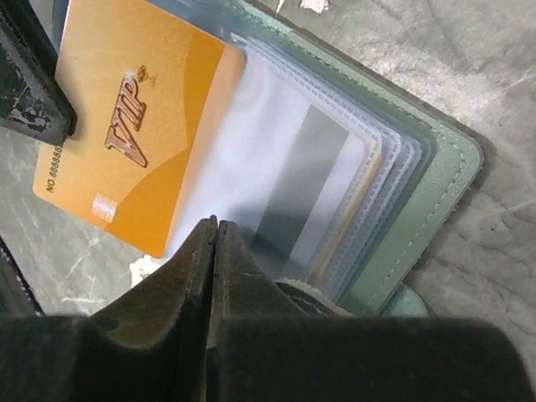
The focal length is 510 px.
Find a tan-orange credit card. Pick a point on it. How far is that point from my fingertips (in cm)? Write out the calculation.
Where the fingertips would meet: at (218, 231), depth ≈ 14.9 cm
Tan-orange credit card: at (147, 71), depth ≈ 14.9 cm
Ahead = object depth - fingertip depth = 14.9 - 14.9 = 0.0 cm
Right of the fingertips ≈ -2.1 cm
Down from the fingertips ≈ -4.7 cm
Total distance = √(ahead² + right² + down²) = √(0.0² + (-2.1)² + (-4.7)²) = 5.1 cm
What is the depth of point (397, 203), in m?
0.117
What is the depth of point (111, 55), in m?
0.151
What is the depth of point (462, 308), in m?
0.120
